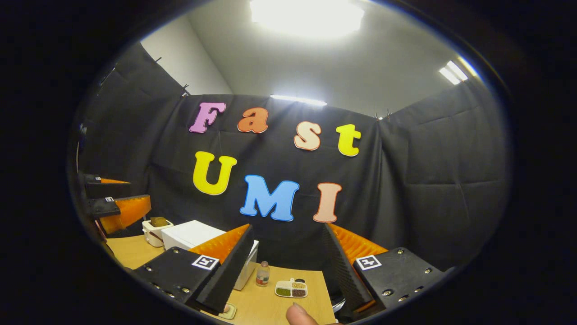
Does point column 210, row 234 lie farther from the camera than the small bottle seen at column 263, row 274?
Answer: yes
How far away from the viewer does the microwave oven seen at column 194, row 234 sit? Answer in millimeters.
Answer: 496 mm
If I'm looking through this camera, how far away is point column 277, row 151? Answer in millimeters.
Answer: 911 mm
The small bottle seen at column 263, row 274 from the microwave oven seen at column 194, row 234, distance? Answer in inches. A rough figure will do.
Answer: 15 in
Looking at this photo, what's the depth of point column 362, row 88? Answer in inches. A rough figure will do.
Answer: 74 in
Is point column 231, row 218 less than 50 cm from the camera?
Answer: no
